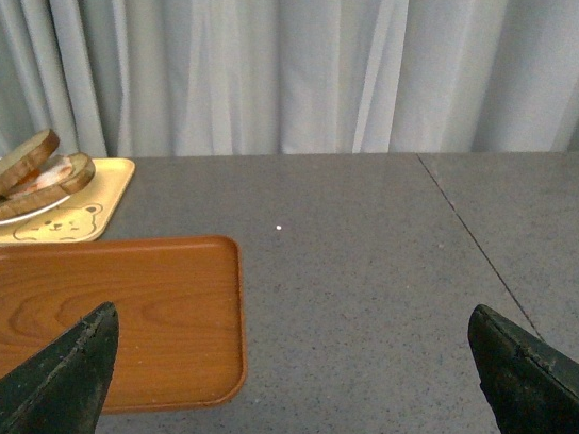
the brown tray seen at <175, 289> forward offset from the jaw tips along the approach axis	277 millimeters
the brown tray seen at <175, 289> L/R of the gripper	left
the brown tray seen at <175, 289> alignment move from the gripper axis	left by 98 millimeters / down by 220 millimeters
